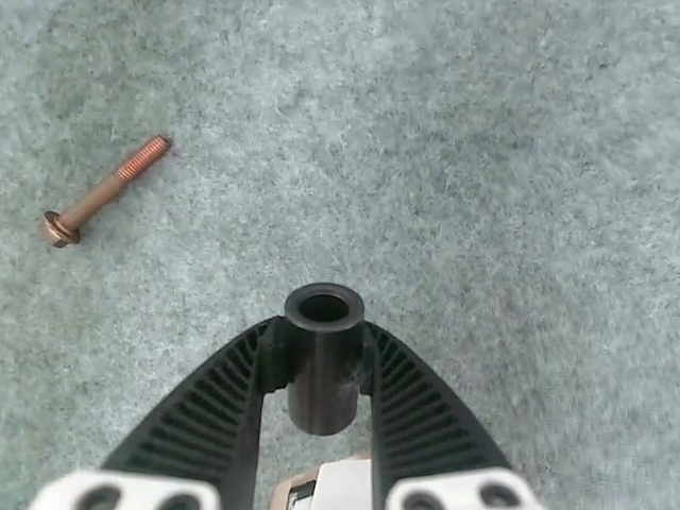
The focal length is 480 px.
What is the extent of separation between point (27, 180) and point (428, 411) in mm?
249

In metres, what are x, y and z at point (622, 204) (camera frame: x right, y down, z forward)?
(0.132, -0.025, 0.233)

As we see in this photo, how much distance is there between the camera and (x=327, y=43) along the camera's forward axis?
0.789 ft

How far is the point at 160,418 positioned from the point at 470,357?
0.18m

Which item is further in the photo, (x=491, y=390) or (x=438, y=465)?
(x=491, y=390)

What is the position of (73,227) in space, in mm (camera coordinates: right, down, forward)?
(-138, -14, 241)

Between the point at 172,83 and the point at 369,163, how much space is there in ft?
0.35

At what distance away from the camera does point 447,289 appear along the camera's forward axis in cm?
23.7

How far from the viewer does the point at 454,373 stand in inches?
9.31

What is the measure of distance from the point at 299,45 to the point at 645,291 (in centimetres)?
20.9

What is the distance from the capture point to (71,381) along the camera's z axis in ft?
0.81

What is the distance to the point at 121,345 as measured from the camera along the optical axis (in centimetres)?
24.6

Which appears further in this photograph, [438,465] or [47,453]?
[47,453]

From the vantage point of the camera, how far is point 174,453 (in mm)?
81

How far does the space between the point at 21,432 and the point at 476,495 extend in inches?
10.43

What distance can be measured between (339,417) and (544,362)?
0.475 ft

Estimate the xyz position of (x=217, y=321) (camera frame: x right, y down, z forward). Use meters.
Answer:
(-0.068, 0.034, 0.244)

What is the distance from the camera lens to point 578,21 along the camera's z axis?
9.21 inches

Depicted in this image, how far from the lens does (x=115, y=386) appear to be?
246 mm

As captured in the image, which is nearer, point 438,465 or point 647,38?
point 438,465

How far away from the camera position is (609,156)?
0.766 ft
